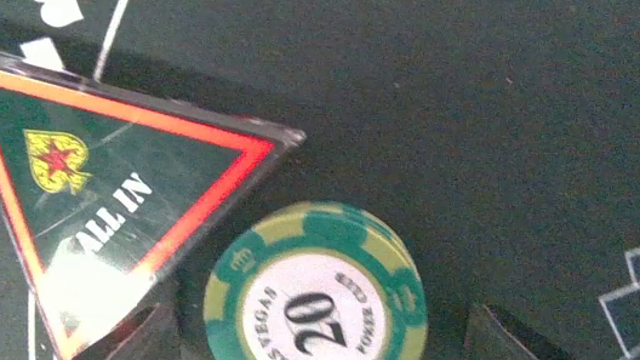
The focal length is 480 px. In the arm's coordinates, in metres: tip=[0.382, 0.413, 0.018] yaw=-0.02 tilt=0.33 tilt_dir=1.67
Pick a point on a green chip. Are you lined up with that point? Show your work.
Green chip: pixel (315, 310)
Spot straight below the gripper: (322, 329)
Offset right in the picture: about 0.000 m
Offset up in the picture: about 0.009 m
Picture right, in the arm's axes = (cos(yaw), sin(yaw)) = (cos(-0.02), sin(-0.02)) = (1.000, -0.020)
Picture up, in the arm's axes = (-sin(yaw), cos(yaw)) = (0.020, 1.000)
Move = offset right * picture right + offset up * picture up = 0.000 * (1.000, -0.020) + 0.009 * (0.020, 1.000) = (0.000, 0.009) m
New position = tip + move = (0.382, 0.413) + (0.000, 0.009) = (0.382, 0.422) m
Length of the move = sqrt(0.000^2 + 0.009^2) = 0.009 m
Lined up (within 0.02 m)? 0.009 < 0.02, so yes
